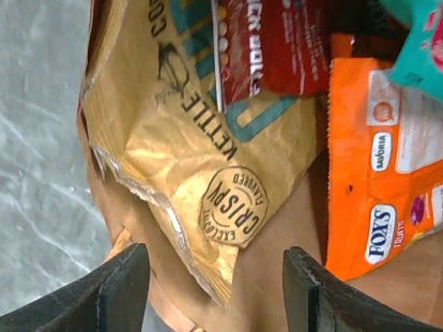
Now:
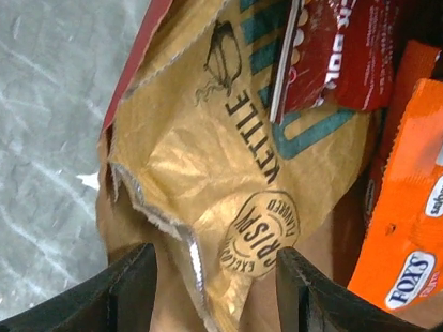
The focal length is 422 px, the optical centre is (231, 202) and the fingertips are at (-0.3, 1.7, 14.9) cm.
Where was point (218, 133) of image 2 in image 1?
[179, 125]
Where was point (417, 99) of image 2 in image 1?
[336, 75]
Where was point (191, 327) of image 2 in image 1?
[192, 293]
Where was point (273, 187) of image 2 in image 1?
[233, 164]
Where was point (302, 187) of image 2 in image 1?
[263, 164]
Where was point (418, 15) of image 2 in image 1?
[342, 14]
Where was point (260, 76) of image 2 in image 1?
[207, 80]
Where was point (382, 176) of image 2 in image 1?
[327, 144]
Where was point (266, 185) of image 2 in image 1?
[227, 162]
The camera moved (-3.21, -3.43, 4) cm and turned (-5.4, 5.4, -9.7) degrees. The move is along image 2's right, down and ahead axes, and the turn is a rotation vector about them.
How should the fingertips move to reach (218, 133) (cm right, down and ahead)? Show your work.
Match in image 1: (179, 125)
Lens distortion: small
Corrected for the turn = (179, 125) rotated by (5.4, -5.4, 9.7) degrees = (154, 70)
Disparity in x = 154 - 218 = -64 px
Pixels from centre = 154 - 231 = -77 px
Depth = (focal length * move right - pixels from centre * move ahead) / disparity = (422 * (-3.21) - (-77) * 4) / (-64) = (-1354.62 - (-308)) / (-64) = -1046.62 / (-64) = 16.4 cm
Right of the camera = (x - centre x) * depth / focal length = (218 - 231) * 16.4 / 422 = -0.5 cm
Down from the camera = (y - centre y) * depth / focal length = (133 - 202) * 16.4 / 422 = -2.7 cm
From the fingertips = (right, down, depth) - fingertips = (-0.5, -2.7, 16.4) - (-0.3, 1.7, 14.9) = (-0.2, -4.4, 1.5) cm
Between the fingers? no
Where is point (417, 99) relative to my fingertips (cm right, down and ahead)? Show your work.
Match in image 1: (336, 75)
Lens distortion: small
Corrected for the turn = (336, 75) rotated by (5.4, -5.4, 9.7) degrees = (321, 50)
Disparity in x = 321 - 417 = -96 px
Pixels from centre = 321 - 231 = 90 px
Depth = (focal length * move right - pixels from centre * move ahead) / disparity = (422 * (-3.21) - 90 * 4) / (-96) = (-1354.62 - 360) / (-96) = -1714.62 / (-96) = 17.9 cm
Right of the camera = (x - centre x) * depth / focal length = (417 - 231) * 17.9 / 422 = 7.9 cm
Down from the camera = (y - centre y) * depth / focal length = (99 - 202) * 17.9 / 422 = -4.4 cm
From the fingertips = (right, down, depth) - fingertips = (7.9, -4.4, 17.9) - (-0.3, 1.7, 14.9) = (8.2, -6.1, 3.0) cm
Between the fingers? no
